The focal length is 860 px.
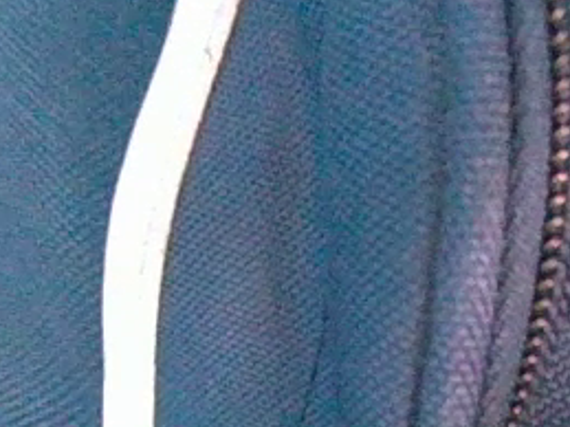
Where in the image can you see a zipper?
[551,232]

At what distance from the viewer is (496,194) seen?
2.92 inches

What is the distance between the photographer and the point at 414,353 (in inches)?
2.99

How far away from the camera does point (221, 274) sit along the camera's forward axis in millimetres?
114

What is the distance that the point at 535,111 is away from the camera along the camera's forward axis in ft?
0.252

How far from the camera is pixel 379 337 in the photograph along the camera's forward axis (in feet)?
0.257

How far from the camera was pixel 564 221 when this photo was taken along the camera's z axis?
0.078 m

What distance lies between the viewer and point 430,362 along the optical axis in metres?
0.074

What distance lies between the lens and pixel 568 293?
0.260 feet
